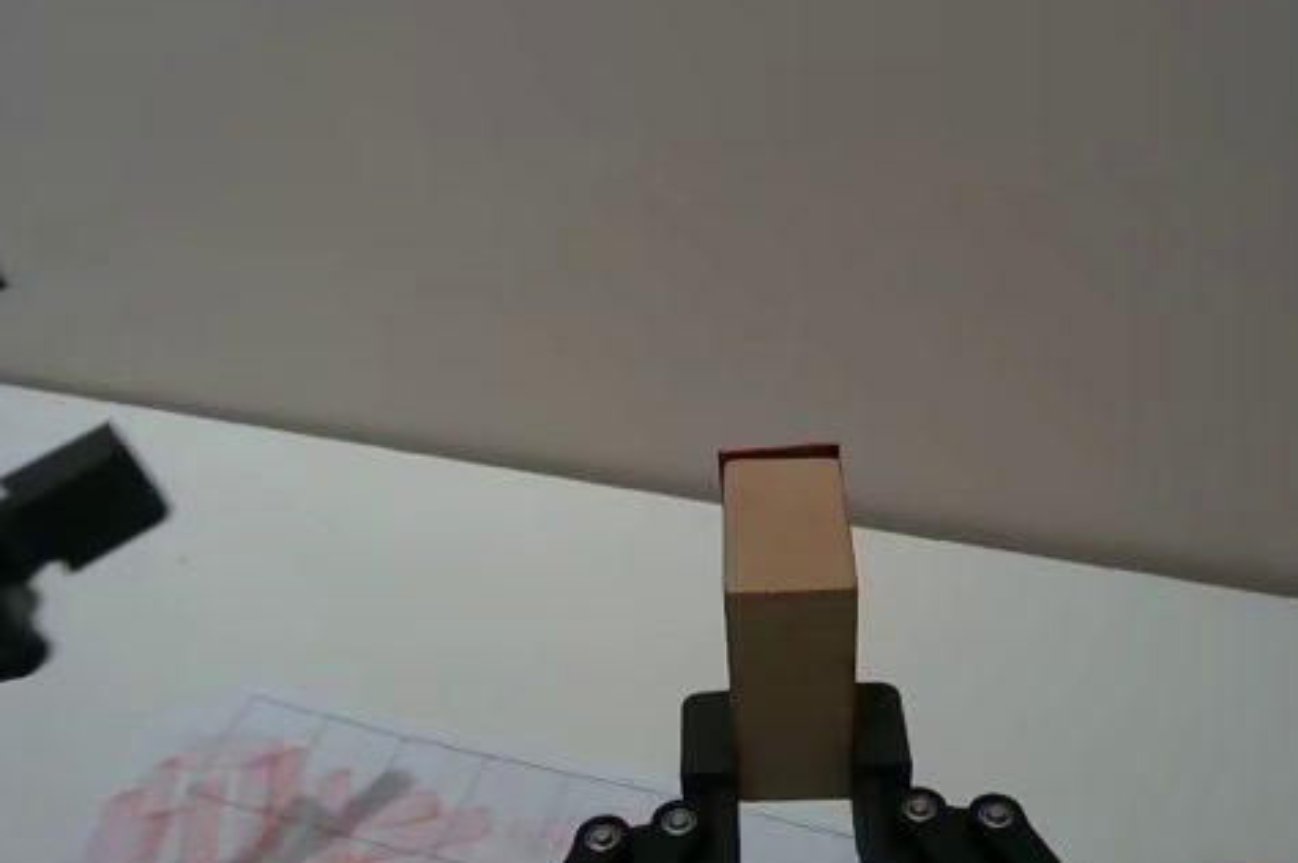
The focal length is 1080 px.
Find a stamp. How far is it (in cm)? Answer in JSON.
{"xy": [791, 599], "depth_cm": 15.0}
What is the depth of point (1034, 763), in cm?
36.4
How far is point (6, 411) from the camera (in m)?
0.580
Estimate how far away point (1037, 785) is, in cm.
35.8
